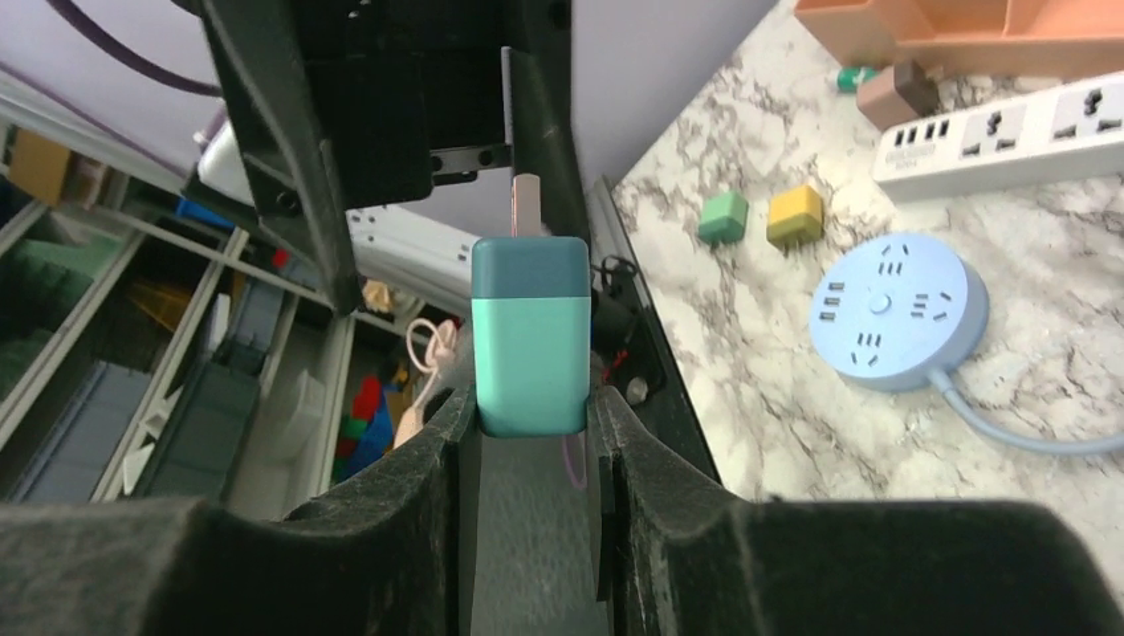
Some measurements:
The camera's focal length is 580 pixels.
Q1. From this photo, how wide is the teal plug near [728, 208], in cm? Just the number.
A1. 4.4

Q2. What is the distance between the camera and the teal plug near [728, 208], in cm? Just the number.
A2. 56.2

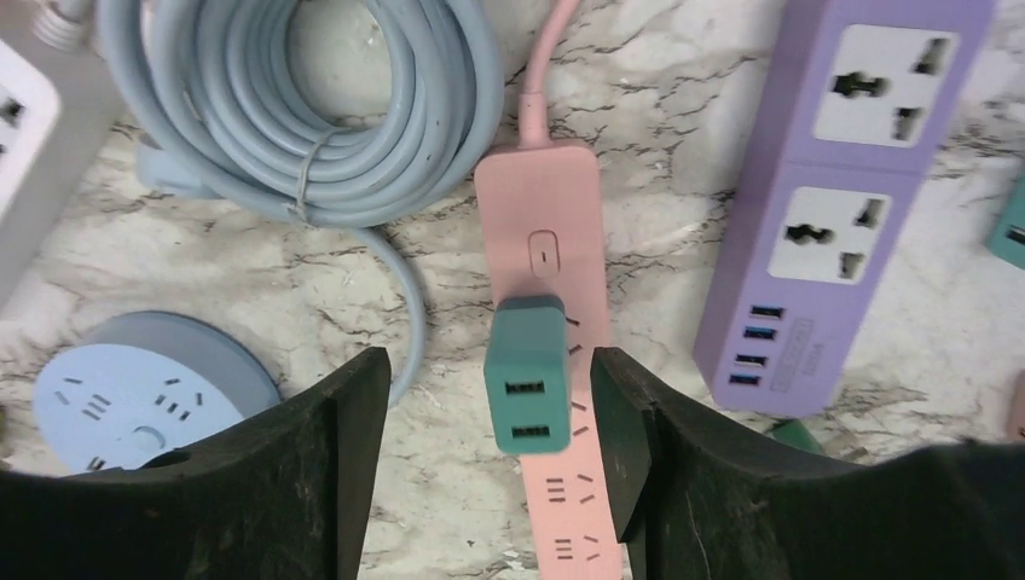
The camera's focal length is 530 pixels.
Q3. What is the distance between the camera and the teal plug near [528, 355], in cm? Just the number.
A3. 16.5

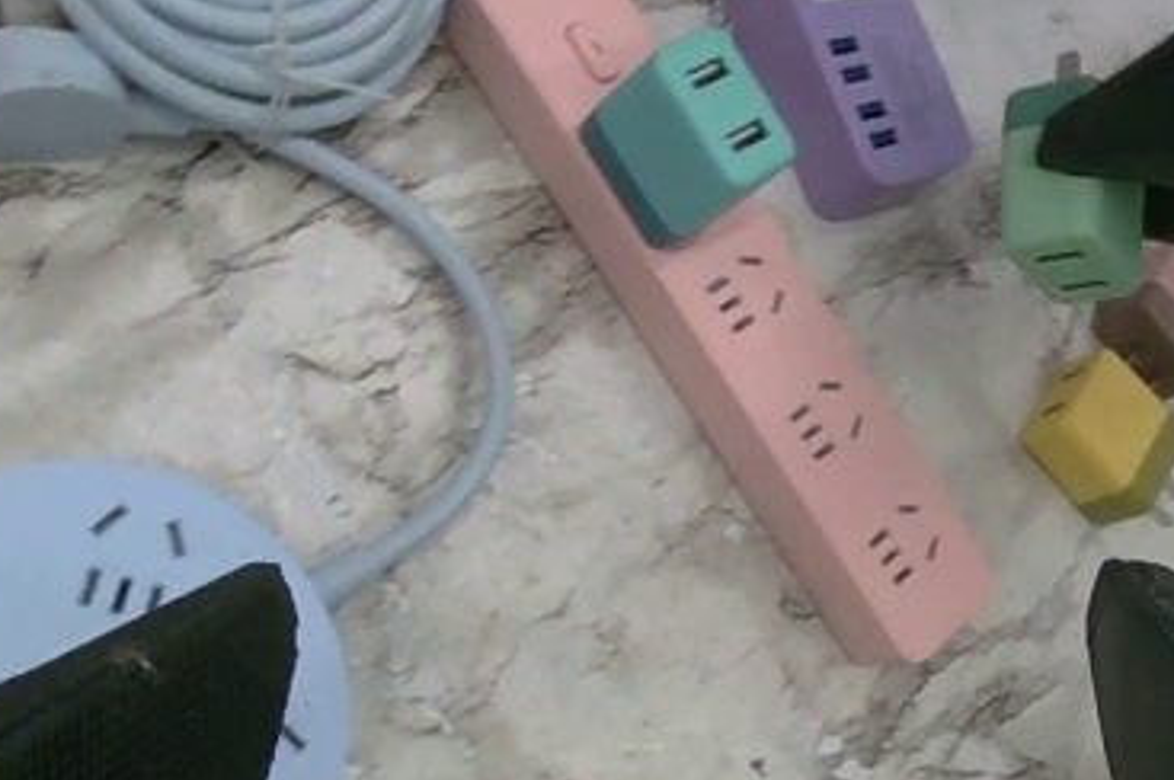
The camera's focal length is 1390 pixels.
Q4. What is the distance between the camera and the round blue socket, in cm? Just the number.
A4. 27.6

